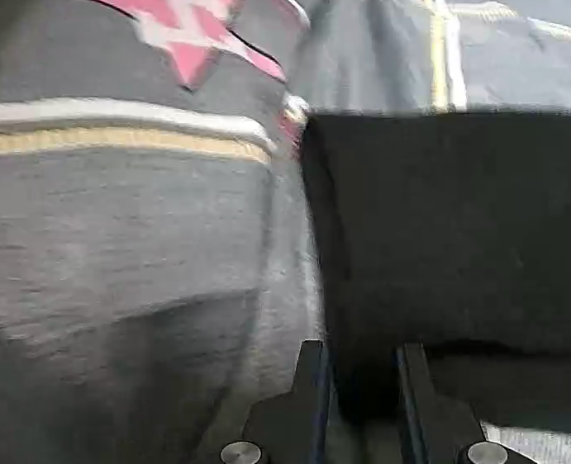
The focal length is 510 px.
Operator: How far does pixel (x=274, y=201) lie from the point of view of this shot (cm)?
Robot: 17.5 cm
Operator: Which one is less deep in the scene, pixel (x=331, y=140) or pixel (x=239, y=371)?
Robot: Pixel (x=239, y=371)
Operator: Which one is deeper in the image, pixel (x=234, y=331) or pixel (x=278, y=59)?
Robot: Pixel (x=278, y=59)
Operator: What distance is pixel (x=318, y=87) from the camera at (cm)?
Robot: 23.4 cm
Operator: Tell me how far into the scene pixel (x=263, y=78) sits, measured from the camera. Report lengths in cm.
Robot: 20.4 cm
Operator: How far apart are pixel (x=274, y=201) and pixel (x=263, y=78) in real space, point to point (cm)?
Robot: 6.1 cm
